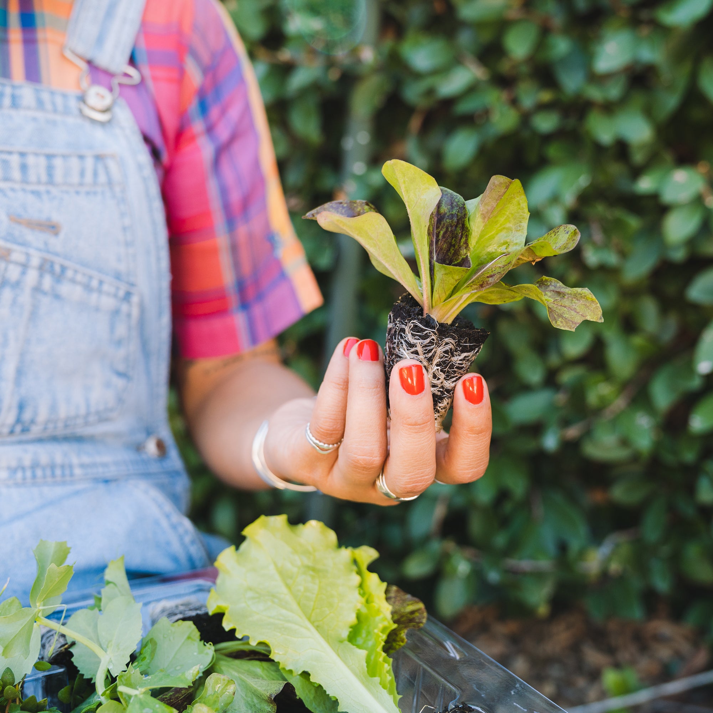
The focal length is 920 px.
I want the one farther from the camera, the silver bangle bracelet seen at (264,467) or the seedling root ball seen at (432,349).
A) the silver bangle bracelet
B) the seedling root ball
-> A
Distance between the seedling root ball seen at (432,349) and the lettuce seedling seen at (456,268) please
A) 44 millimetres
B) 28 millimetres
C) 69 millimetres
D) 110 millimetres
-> A
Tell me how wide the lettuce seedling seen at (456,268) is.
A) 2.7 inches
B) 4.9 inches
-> B
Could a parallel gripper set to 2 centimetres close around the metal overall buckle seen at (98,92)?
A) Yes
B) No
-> B
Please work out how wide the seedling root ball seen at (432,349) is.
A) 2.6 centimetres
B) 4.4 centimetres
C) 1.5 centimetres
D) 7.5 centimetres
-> B
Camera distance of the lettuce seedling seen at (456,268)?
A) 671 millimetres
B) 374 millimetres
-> B
